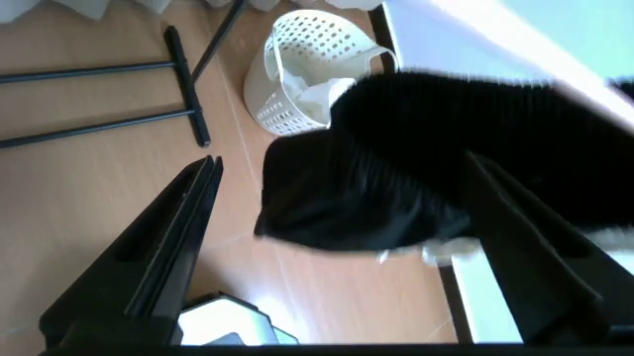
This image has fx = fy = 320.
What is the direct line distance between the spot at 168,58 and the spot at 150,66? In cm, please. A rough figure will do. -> Straight line: 7 cm.
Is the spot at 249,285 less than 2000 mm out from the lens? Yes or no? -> yes
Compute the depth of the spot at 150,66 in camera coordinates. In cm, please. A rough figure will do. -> 103 cm from the camera.
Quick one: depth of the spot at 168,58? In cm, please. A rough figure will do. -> Looks like 107 cm.
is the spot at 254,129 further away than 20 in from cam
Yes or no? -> yes
